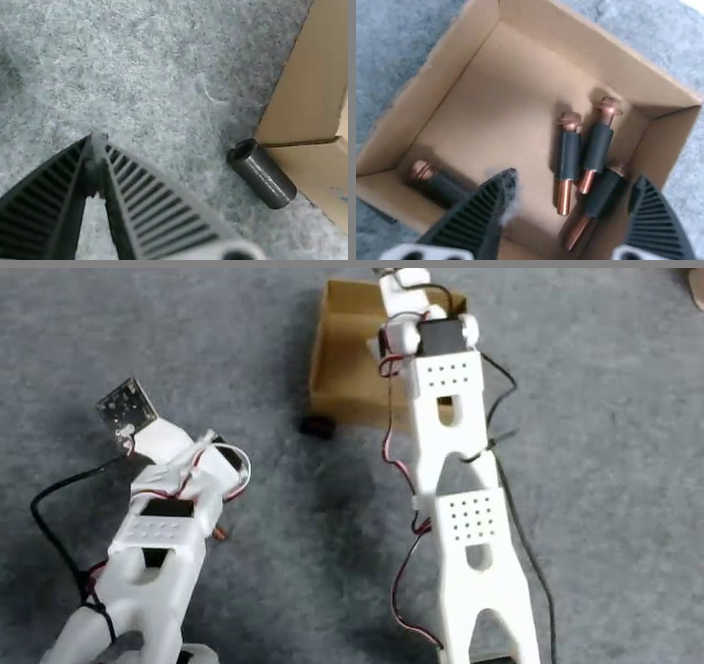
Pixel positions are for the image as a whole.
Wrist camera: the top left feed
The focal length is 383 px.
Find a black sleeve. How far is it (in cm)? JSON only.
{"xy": [261, 174], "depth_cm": 18.8}
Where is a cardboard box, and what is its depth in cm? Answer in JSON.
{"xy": [323, 91], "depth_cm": 18.6}
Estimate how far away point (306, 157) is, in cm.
18.3
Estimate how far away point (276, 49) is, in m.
0.231
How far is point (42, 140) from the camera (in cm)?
15.8
